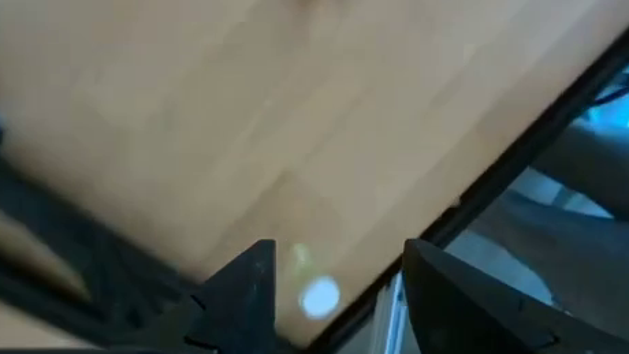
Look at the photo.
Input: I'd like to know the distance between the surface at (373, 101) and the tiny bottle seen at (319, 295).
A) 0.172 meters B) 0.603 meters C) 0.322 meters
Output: A)
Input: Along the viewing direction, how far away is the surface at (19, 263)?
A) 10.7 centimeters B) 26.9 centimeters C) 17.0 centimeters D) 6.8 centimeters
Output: B)
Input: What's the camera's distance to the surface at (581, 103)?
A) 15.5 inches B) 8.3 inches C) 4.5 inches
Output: A)
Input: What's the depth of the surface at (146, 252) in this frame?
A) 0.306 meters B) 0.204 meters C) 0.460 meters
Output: A)
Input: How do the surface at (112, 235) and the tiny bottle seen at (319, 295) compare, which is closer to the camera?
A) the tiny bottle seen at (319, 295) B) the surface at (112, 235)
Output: B)
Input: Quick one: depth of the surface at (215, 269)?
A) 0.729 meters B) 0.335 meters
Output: B)
